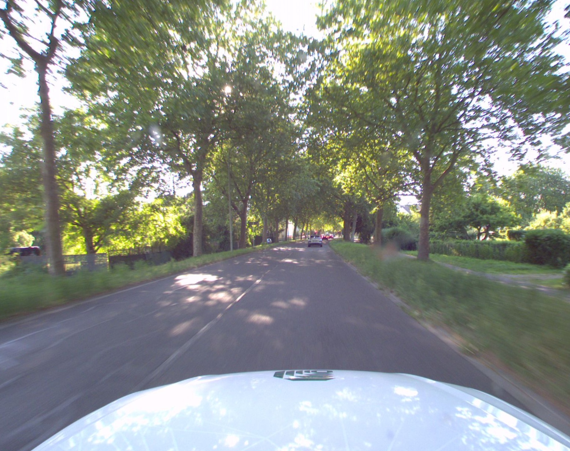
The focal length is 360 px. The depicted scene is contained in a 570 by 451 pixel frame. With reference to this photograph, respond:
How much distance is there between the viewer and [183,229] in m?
33.1

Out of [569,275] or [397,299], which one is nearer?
[397,299]

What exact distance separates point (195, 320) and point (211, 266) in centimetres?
1116

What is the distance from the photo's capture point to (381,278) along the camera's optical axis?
1079 centimetres

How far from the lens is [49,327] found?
636cm

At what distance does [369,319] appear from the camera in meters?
6.41

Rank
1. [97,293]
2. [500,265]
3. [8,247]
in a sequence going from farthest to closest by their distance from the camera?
1. [500,265]
2. [8,247]
3. [97,293]

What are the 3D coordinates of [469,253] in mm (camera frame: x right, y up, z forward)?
(17884, -2695, 34133)

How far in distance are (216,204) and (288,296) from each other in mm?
29355

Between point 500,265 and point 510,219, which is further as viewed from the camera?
point 510,219

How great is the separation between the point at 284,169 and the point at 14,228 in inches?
845

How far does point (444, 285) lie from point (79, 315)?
7409 mm

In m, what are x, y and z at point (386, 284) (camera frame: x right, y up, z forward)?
(2.85, -1.62, 9.95)

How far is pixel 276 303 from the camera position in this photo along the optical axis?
8.08m

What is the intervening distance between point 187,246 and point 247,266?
2309cm

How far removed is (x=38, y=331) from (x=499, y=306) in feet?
23.9

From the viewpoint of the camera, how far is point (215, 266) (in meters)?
18.0

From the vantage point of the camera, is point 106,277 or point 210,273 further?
point 210,273

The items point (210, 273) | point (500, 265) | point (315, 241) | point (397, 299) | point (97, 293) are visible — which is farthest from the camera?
point (315, 241)

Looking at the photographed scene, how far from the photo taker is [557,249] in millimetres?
23325

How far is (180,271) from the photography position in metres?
15.5

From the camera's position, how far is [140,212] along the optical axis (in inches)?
1189

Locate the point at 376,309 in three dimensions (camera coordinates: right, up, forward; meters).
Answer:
(1.85, -1.66, 7.15)
